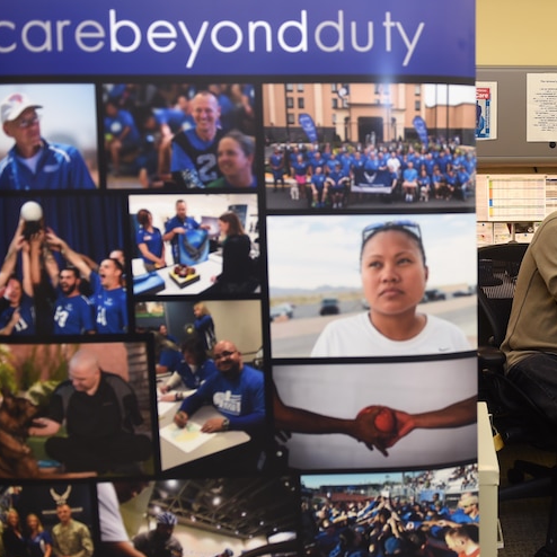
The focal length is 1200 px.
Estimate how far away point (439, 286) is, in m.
2.157
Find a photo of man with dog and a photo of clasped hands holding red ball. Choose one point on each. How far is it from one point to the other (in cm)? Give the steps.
Photo of man with dog: pixel (61, 410), depth ≈ 215.8 cm
Photo of clasped hands holding red ball: pixel (374, 423), depth ≈ 218.2 cm
Difference in the image plane ≈ 56.1 cm
Depth difference = 218.2 - 215.8 = 2.4 cm
Distance = sqrt(difference in the image plane^2 + depth difference^2) = sqrt(56.1^2 + 2.4^2) = 56.2 cm
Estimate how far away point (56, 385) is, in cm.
214.8
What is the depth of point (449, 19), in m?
2.091
